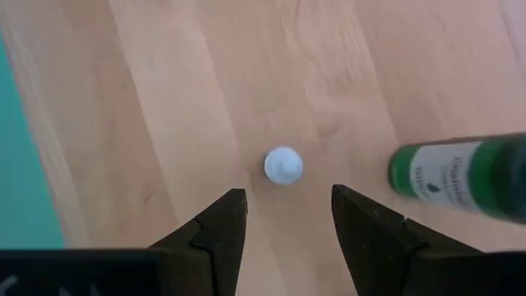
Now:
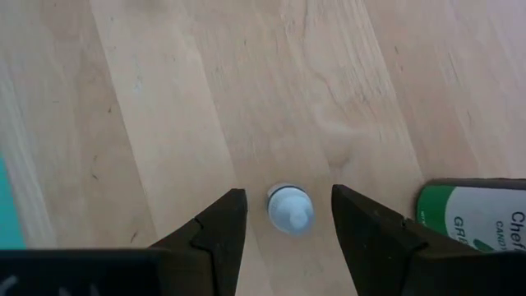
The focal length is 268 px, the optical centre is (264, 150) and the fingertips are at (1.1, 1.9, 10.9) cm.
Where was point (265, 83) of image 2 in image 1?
[263, 64]
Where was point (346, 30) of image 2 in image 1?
[334, 18]
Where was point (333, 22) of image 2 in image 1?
[323, 13]
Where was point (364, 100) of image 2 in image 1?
[348, 77]
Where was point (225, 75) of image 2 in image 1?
[228, 57]
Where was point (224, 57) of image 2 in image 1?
[227, 43]
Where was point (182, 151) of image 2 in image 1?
[191, 123]
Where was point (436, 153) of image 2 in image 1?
[409, 121]
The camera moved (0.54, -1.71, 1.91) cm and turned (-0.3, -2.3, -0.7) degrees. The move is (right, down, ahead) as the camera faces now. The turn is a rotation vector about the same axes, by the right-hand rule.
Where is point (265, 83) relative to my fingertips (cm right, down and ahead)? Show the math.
In image 1: (263, 64)
Lens distortion: small
Corrected for the turn = (263, 64) rotated by (0.3, 2.3, 0.7) degrees = (275, 62)
Parallax in y = 62 - 83 = -21 px
Pixels from centre = 62 - 150 = -88 px
Depth = (focal length · move down - pixels from centre · move ahead) / parallax = (268 · (-1.71) - (-88) · 1.91) / (-21) = (-458.28 - (-168.08)) / (-21) = -290.2 / (-21) = 13.8 cm
Right of the camera = (x - centre x) · depth / focal length = (265 - 264) · 13.8 / 268 = 0.1 cm
Down from the camera = (y - centre y) · depth / focal length = (83 - 150) · 13.8 / 268 = -3.5 cm
Offset = (right, down, depth) - fingertips = (0.1, -3.5, 13.8) - (1.1, 1.9, 10.9) = (-1.0, -5.4, 2.9) cm
Between the fingers? no
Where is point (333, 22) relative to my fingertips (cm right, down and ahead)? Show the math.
In image 1: (323, 13)
Lens distortion: small, but there's too little parallax to triangulate reliably
Estimated depth ≈ 13.4 cm
Right of the camera = (x - centre x) · depth / focal length = (333 - 264) · 13.4 / 268 = 3.5 cm
Down from the camera = (y - centre y) · depth / focal length = (22 - 150) · 13.4 / 268 = -6.4 cm
Offset = (right, down, depth) - fingertips = (3.5, -6.4, 13.4) - (1.1, 1.9, 10.9) = (2.4, -8.3, 2.5) cm
Between the fingers? no
